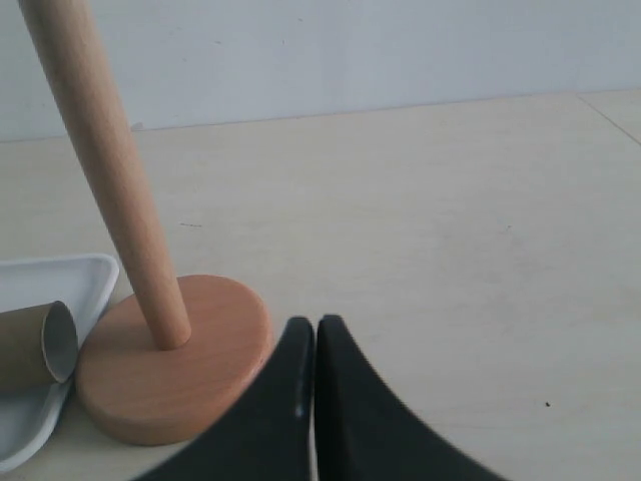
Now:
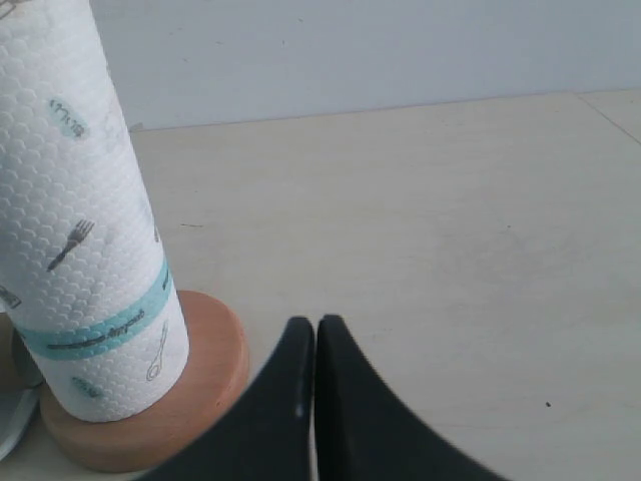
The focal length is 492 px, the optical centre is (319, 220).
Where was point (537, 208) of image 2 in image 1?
[536, 209]
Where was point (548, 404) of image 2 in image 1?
[547, 403]
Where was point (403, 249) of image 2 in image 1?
[402, 248]
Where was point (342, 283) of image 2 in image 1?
[341, 282]
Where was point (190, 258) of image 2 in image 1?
[190, 257]
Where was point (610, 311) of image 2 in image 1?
[609, 311]
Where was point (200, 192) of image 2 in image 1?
[200, 192]
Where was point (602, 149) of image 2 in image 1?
[601, 151]
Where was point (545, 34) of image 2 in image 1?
[544, 36]
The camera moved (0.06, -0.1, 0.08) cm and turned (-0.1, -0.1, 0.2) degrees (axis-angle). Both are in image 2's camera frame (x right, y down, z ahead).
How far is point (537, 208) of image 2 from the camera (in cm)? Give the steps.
Match in image 1: (536, 209)
Lens distortion: small
Corrected for the turn = (536, 209) rotated by (0.1, 0.1, -0.2) degrees = (537, 207)
Parallax in y = 207 − 208 = -1 px, too small to triangulate
Estimated depth ≈ 43.5 cm
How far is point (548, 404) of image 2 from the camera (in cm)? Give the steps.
Match in image 1: (547, 403)
Lens distortion: small
Corrected for the turn = (547, 403) rotated by (0.1, 0.1, -0.2) degrees = (549, 401)
Parallax in y = 401 − 404 = -3 px, too small to triangulate
Estimated depth ≈ 28.2 cm
